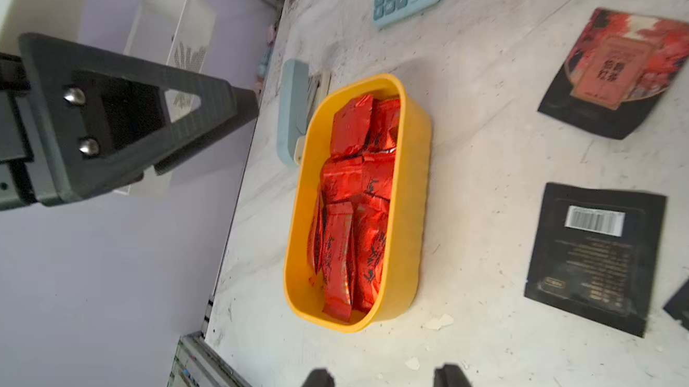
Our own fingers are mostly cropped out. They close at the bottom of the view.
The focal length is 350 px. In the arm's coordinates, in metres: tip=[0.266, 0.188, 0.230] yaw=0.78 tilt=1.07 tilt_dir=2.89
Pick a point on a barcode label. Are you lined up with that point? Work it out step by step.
Barcode label: pixel (593, 220)
Where the gripper would land if it went straight down: (596, 360)
Gap right in the picture ≈ 0.017 m
Gap up in the picture ≈ 0.088 m
Picture right, in the arm's axes = (cos(yaw), sin(yaw)) = (cos(0.78), sin(0.78)) = (0.711, 0.703)
Picture up, in the arm's axes = (-sin(yaw), cos(yaw)) = (-0.703, 0.711)
Move = gap right × picture right + gap up × picture up = 0.017 × (0.711, 0.703) + 0.088 × (-0.703, 0.711) = (-0.050, 0.075) m
Goal = tip + move = (0.266, 0.188) + (-0.050, 0.075) = (0.216, 0.263) m
Length of the move = √((-0.050)² + 0.075²) = 0.090 m
Lined up (within 0.02 m)? 0.090 ≥ 0.02, so no
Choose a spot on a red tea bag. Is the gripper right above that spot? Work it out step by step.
Red tea bag: pixel (350, 124)
Where the gripper would land if it went straight down: (596, 360)
Gap right in the picture ≈ -0.174 m
Gap up in the picture ≈ 0.210 m
Picture right, in the arm's axes = (cos(yaw), sin(yaw)) = (cos(0.78), sin(0.78)) = (0.711, 0.703)
Picture up, in the arm's axes = (-sin(yaw), cos(yaw)) = (-0.703, 0.711)
Move = gap right × picture right + gap up × picture up = -0.174 × (0.711, 0.703) + 0.210 × (-0.703, 0.711) = (-0.271, 0.027) m
Goal = tip + move = (0.266, 0.188) + (-0.271, 0.027) = (-0.005, 0.215) m
Length of the move = √((-0.271)² + 0.027²) = 0.272 m
Lined up (within 0.02 m)? 0.272 ≥ 0.02, so no
